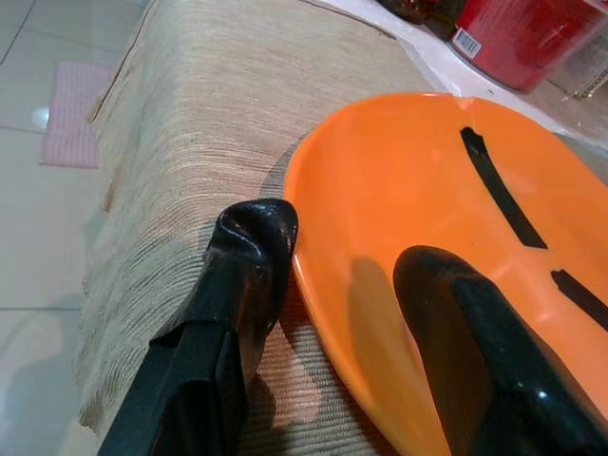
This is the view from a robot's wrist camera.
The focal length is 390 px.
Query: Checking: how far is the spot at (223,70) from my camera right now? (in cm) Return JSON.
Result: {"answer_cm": 17.8}
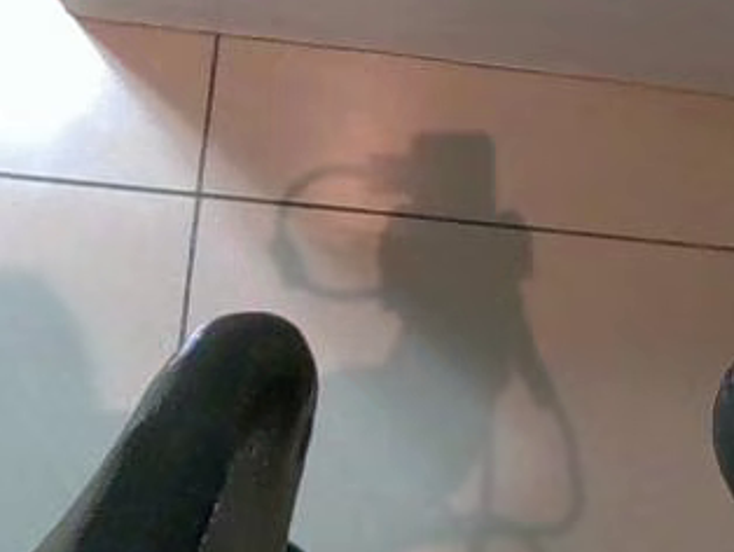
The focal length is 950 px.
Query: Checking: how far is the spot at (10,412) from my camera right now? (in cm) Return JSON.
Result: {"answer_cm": 66.5}
